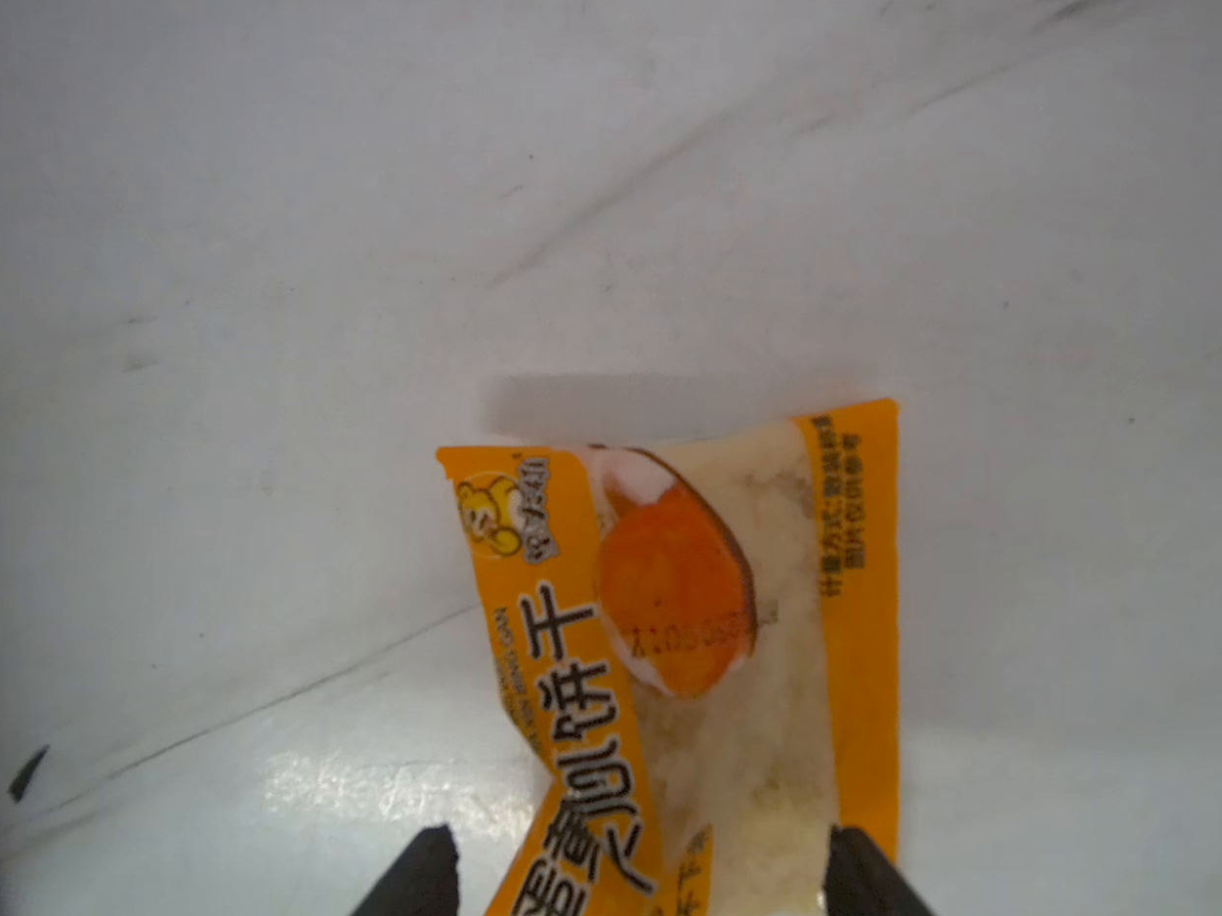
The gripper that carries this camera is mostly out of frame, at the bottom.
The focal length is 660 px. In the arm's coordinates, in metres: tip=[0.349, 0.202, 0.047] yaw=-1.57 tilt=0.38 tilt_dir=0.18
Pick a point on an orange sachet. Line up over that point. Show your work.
Orange sachet: pixel (696, 666)
Going straight down, the gripper lands at: (631, 827)
Offset right in the picture ≈ 0.010 m
Offset up in the picture ≈ 0.024 m
Picture right, in the arm's axes = (cos(yaw), sin(yaw)) = (cos(-1.57), sin(-1.57)) = (0.001, -1.000)
Picture up, in the arm's axes = (-sin(yaw), cos(yaw)) = (1.000, 0.001)
Move = offset right × picture right + offset up × picture up = 0.010 × (0.001, -1.000) + 0.024 × (1.000, 0.001) = (0.024, -0.010) m
New position = tip + move = (0.349, 0.202) + (0.024, -0.010) = (0.373, 0.192) m
Distance to move = √(0.024² + (-0.010)²) = 0.026 m
Lined up before moving (within 0.02 m)? 0.026 ≥ 0.02, so no
